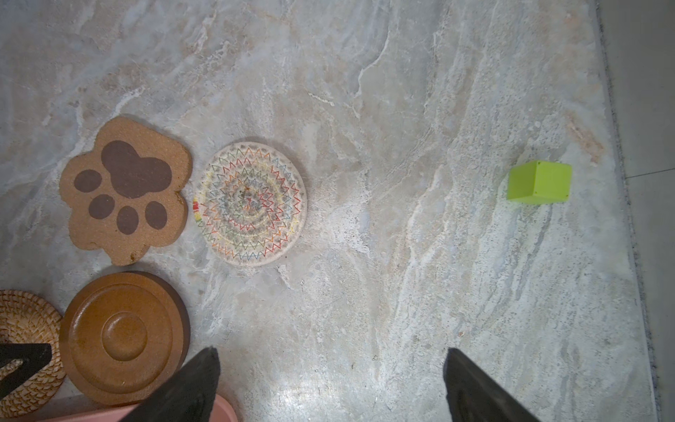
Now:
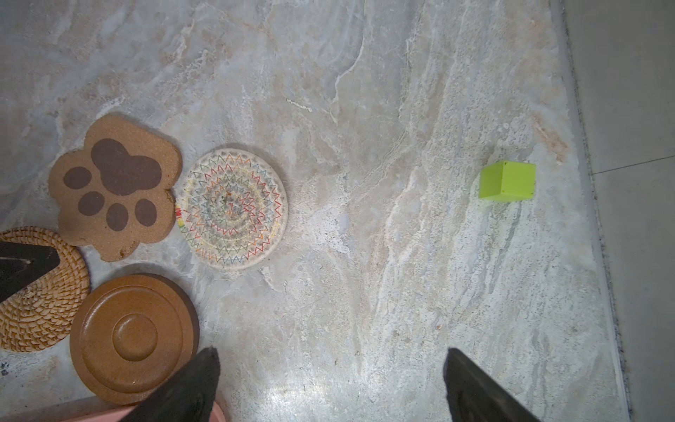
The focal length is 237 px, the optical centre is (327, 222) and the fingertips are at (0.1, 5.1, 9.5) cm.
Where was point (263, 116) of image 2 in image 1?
[283, 110]
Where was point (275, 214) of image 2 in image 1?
[293, 211]
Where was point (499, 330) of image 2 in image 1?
[525, 339]
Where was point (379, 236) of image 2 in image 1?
[400, 236]
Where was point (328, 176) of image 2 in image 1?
[349, 173]
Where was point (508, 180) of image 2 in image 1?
[541, 181]
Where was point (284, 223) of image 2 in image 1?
[303, 220]
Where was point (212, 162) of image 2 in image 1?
[231, 155]
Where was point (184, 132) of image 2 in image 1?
[203, 125]
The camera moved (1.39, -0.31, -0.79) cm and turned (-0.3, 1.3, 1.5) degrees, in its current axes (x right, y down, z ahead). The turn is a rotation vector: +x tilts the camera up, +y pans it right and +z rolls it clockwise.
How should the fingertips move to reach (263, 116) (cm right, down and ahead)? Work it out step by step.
Match in image 1: (283, 110)
Lens distortion: small, but non-square pixels can throw off triangulation
Depth by eye ≈ 24.0 cm
Right of the camera ≈ -6.5 cm
Down from the camera ≈ -10.0 cm
Offset = (right, down, depth) - fingertips = (-6.5, -10.0, 24.0) - (0.1, 5.1, 9.5) = (-6.6, -15.1, 14.5) cm
Would the fingertips close on that exact spot? no
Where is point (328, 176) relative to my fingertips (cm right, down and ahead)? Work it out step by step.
Match in image 1: (349, 173)
Lens distortion: small
Corrected for the turn = (349, 173) rotated by (0.3, -1.3, -1.5) degrees = (342, 171)
Parallax in x = 342 - 328 = 14 px
Pixels from centre = 342 - 327 = 15 px
Depth = (focal length · move right - pixels from centre · move ahead) / parallax = (237 · 1.39 - 15 · (-0.79)) / 14 = (329.43 - (-11.85)) / 14 = 341.28 / 14 = 24.4 cm
Right of the camera ≈ 0.2 cm
Down from the camera ≈ -4.4 cm
Offset = (right, down, depth) - fingertips = (0.2, -4.4, 24.4) - (0.1, 5.1, 9.5) = (0.1, -9.5, 14.9) cm
Would the fingertips close on that exact spot? no
